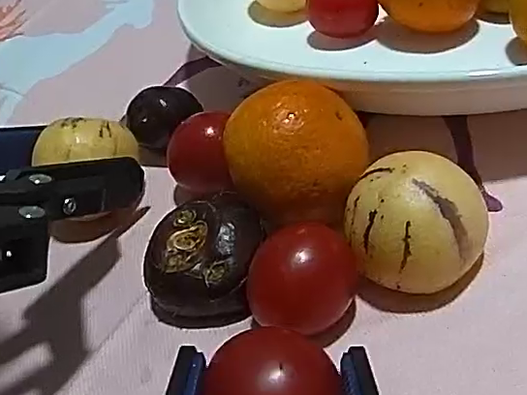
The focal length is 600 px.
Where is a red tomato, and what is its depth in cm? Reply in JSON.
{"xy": [272, 391], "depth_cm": 11.1}
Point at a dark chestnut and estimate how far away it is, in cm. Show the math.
Location: (202, 247)
Edge pixels: (189, 324), (213, 195)
Span in pixels = √((213 − 189)² + (324 − 195)²) = 131 px
Real span ≈ 3.9 cm
Distance from the camera = focal length × real span ÷ span in pixels = 600 × 3.9 ÷ 131 = 17.9 cm
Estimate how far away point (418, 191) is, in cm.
15.0
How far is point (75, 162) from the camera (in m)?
0.188
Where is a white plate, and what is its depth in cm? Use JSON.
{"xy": [213, 2], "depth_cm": 28.8}
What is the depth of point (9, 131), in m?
0.213
